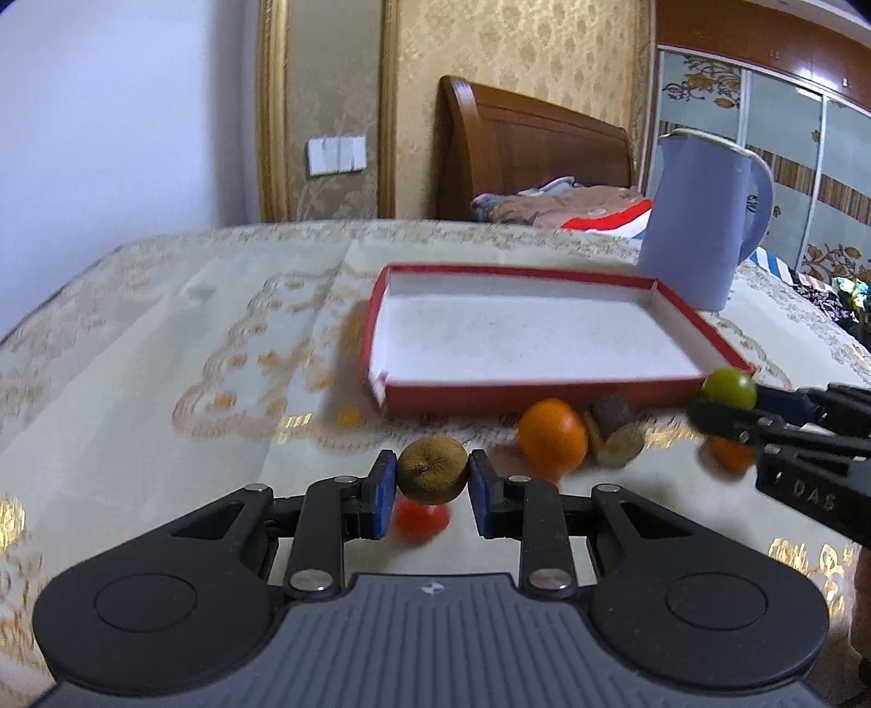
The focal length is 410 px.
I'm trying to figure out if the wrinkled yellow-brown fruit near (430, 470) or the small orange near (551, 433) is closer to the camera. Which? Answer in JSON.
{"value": "wrinkled yellow-brown fruit"}
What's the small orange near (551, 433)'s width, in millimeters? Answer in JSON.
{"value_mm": 38}
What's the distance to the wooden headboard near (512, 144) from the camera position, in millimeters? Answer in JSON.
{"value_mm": 1332}
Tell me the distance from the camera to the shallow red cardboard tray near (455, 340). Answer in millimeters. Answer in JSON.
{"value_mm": 350}
